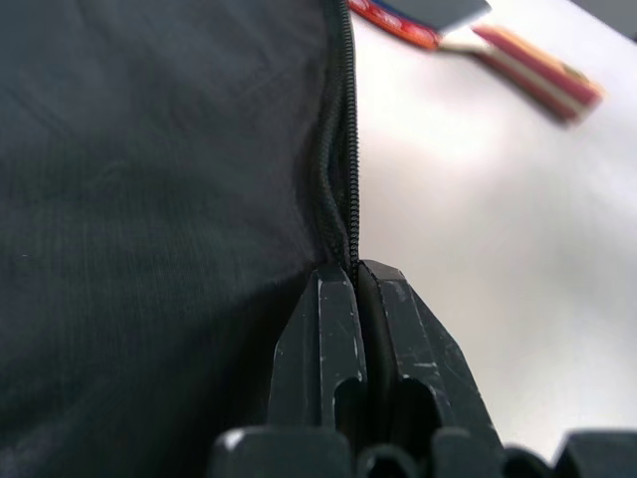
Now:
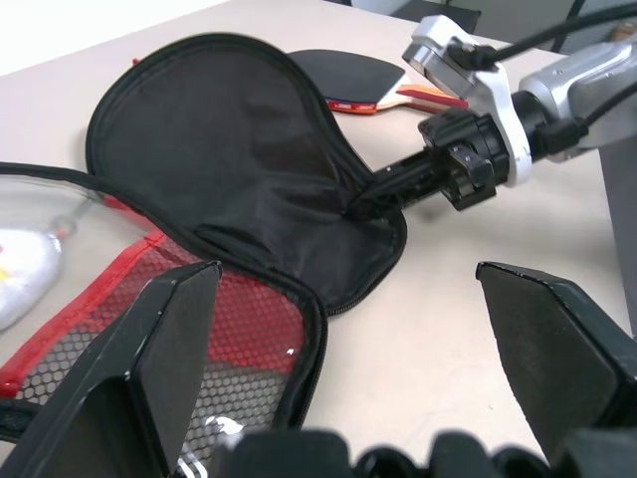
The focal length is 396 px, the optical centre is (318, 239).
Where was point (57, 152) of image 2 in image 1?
out of view
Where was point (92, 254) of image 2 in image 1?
out of view
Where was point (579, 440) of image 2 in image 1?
on the gripper
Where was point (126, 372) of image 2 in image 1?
on the gripper
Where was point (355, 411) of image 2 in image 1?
out of view
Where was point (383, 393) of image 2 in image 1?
out of view
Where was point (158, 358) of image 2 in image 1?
on the gripper
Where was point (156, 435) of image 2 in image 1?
on the gripper
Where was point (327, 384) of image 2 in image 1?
out of view
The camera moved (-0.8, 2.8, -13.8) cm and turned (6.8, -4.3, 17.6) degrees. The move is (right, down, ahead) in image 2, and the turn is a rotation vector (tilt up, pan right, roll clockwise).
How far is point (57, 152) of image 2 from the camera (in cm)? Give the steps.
Same point in image 1: out of view, so can't triangulate
Depth by eye ≈ 31.9 cm
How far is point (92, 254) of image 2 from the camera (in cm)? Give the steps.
Same point in image 1: out of view, so can't triangulate
Depth by eye ≈ 25.0 cm
